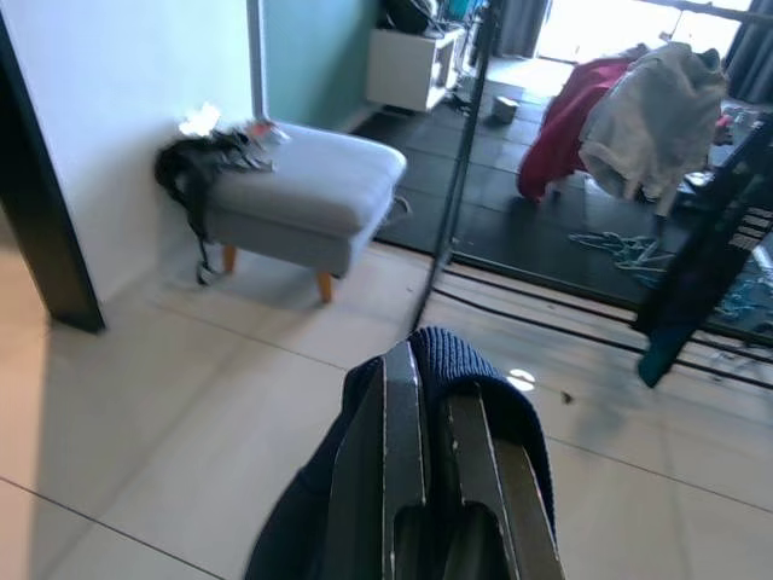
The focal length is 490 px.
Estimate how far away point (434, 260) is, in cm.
116.2
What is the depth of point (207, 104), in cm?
124.3
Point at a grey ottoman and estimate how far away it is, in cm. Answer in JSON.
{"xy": [336, 206], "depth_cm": 111.5}
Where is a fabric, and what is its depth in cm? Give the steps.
Location: (647, 133)
Edges: (622, 196), (686, 45)
Size in the image = √((686 - 622)² + (196 - 45)²) = 164 px
True size ≈ 29.6 cm
Distance from the camera = focal length · true size / size in the image = 490 · 29.6 / 164 = 88.4 cm
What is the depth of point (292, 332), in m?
1.214
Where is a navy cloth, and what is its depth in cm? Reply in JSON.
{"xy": [457, 377], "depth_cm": 7.6}
